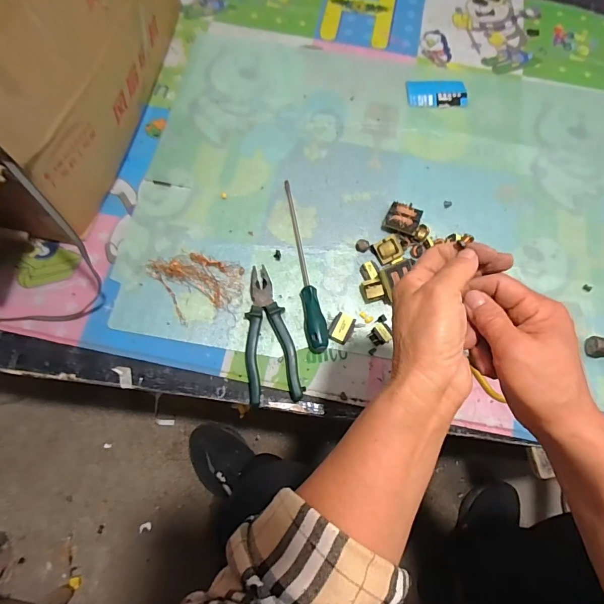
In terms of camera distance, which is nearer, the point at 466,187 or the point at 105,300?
the point at 105,300

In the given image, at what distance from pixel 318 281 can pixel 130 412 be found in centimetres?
50.5

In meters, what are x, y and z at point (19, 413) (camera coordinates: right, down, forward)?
(-0.584, 0.231, 0.785)

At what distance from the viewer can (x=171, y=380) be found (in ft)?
1.749

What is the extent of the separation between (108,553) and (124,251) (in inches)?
22.15

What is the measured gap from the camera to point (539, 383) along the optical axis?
0.256m

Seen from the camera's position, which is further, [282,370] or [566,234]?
[566,234]

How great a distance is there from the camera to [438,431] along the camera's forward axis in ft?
0.838

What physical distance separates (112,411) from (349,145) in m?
0.697

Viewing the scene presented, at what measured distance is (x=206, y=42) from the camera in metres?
0.728

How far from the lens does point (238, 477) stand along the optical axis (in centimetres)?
69.5

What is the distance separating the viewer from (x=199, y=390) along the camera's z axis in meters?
0.534

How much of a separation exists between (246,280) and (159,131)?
1.065 ft

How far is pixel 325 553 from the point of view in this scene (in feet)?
0.792

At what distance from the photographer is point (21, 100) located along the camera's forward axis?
0.391 metres

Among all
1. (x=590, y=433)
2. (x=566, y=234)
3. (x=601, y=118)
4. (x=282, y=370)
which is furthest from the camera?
(x=601, y=118)

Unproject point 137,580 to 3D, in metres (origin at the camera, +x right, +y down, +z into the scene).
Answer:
(-0.301, 0.509, 0.696)

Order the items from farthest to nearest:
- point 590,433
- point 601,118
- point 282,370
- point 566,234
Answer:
point 601,118
point 566,234
point 282,370
point 590,433

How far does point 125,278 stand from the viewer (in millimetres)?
564

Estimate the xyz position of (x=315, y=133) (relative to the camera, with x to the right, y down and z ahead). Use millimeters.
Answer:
(24, -296, 667)

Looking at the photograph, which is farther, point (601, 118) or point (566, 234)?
point (601, 118)

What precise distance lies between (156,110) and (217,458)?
25.25 inches

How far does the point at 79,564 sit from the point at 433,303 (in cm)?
82.1
